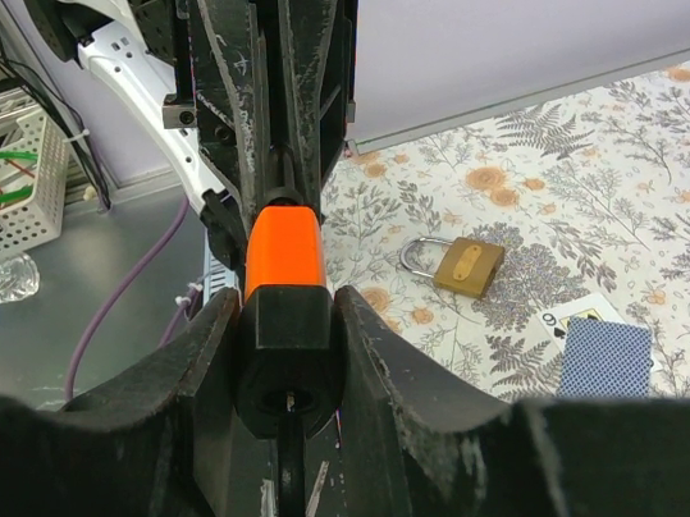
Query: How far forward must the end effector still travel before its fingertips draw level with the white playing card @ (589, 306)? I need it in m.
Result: around 0.184 m
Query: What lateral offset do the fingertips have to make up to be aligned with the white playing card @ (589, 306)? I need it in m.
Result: 0.271 m to the right
